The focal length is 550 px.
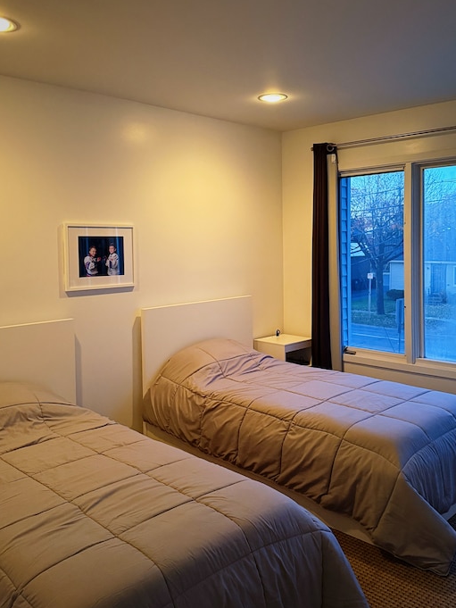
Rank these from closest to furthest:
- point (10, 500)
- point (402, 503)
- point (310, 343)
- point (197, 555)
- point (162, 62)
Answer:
1. point (197, 555)
2. point (10, 500)
3. point (402, 503)
4. point (162, 62)
5. point (310, 343)

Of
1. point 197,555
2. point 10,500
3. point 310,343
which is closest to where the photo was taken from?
point 197,555

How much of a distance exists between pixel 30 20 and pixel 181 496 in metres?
2.10

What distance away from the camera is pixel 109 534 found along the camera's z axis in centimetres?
184

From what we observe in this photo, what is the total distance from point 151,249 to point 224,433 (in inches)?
57.0

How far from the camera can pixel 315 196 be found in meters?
4.62

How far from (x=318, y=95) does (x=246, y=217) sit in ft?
4.20

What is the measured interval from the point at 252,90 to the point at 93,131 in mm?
1074

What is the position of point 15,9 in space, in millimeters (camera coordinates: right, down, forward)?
(-882, -1223, 2260)

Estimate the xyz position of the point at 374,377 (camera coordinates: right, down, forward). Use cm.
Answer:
(120, 60, 450)

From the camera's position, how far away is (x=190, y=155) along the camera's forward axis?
4.17 metres

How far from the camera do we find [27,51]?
2764mm

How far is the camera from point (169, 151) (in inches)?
158

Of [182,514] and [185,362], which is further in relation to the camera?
[185,362]

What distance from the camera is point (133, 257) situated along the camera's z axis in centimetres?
385

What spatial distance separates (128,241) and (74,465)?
1.81 m

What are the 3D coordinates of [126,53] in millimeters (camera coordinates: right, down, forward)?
(-522, -1288, 2788)

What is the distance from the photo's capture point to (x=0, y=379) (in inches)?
124

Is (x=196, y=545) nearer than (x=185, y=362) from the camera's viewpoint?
Yes

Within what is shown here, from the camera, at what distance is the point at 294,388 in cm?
349

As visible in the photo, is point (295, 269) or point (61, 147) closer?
point (61, 147)

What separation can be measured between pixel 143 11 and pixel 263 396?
2165 millimetres

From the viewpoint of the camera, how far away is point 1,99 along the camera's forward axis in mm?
3160
